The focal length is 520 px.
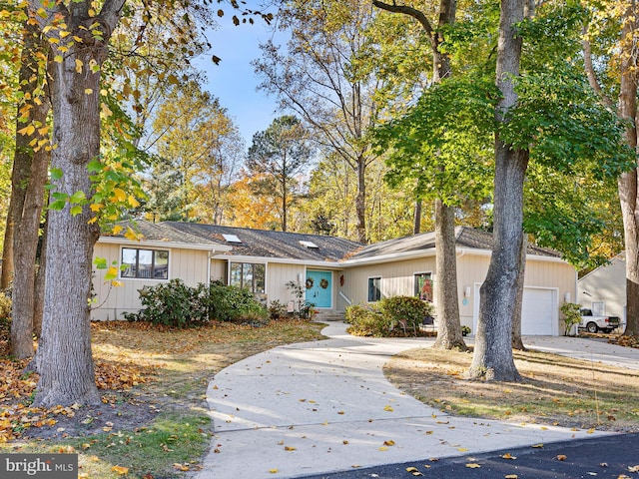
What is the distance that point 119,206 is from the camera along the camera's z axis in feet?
16.2

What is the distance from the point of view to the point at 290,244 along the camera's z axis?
2362 centimetres

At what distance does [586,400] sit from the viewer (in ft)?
24.5

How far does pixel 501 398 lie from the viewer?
738 centimetres

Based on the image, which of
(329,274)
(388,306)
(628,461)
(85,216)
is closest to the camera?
(628,461)

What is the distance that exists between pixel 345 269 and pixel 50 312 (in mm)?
18030

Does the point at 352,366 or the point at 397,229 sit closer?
the point at 352,366

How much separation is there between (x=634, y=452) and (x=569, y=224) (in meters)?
4.70

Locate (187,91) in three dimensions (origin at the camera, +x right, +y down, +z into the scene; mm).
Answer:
(-2902, -3253, 11391)

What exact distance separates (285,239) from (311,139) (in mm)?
9377

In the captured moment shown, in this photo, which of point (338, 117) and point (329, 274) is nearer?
point (329, 274)

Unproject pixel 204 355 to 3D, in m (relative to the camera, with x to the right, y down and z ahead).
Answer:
(-2.35, 2.38, 10.60)

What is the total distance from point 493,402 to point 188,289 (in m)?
11.6

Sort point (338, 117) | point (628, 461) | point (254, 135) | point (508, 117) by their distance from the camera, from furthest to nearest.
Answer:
1. point (254, 135)
2. point (338, 117)
3. point (508, 117)
4. point (628, 461)

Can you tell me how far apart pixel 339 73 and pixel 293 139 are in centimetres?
682

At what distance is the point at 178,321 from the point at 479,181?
32.7ft

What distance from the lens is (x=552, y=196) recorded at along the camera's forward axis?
11273 mm

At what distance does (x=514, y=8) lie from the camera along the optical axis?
372 inches

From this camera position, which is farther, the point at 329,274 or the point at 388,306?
the point at 329,274

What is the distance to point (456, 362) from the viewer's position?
10.5 meters

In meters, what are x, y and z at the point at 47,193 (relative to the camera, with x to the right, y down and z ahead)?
(-5.06, -0.86, 9.66)

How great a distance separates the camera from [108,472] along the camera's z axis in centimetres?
402

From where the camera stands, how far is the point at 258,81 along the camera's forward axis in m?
26.2
